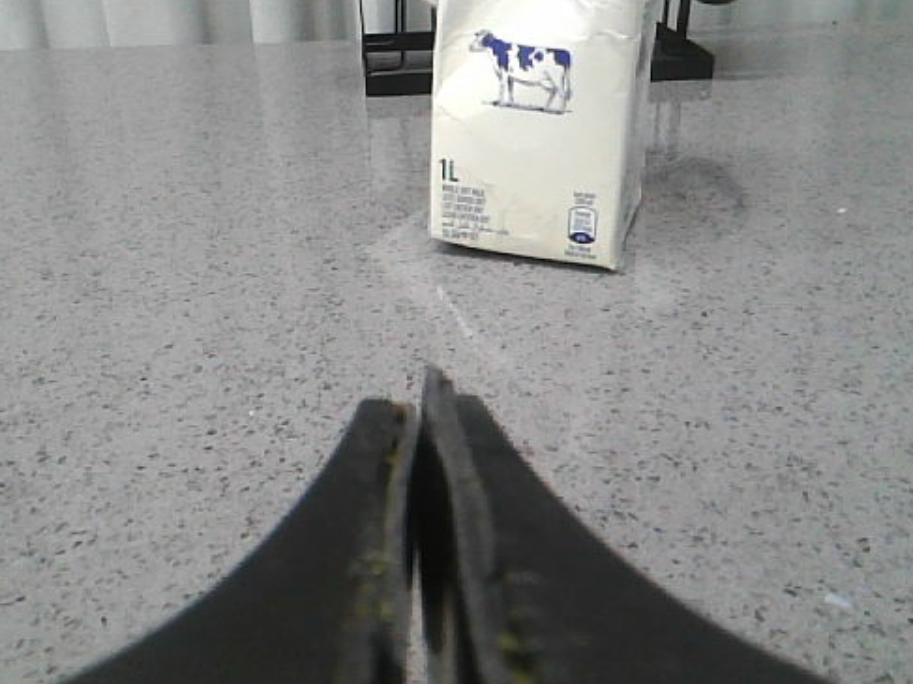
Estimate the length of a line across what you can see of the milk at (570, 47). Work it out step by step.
True span ~ 7.4 cm
Opposite edges: (437, 39), (649, 53)
Span in the image = sqrt((649 - 437)**2 + (53 - 39)**2) = 212 px
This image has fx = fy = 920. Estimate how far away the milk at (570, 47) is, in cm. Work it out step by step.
Distance = focal length * true span / span in the image = 920 * 7.4 / 212 = 32.1 cm
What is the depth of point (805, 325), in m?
0.30
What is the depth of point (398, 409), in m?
0.12
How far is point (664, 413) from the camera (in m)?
0.26
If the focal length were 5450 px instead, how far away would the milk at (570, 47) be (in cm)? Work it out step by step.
Distance = focal length * true span / span in the image = 5450 * 7.4 / 212 = 190.2 cm
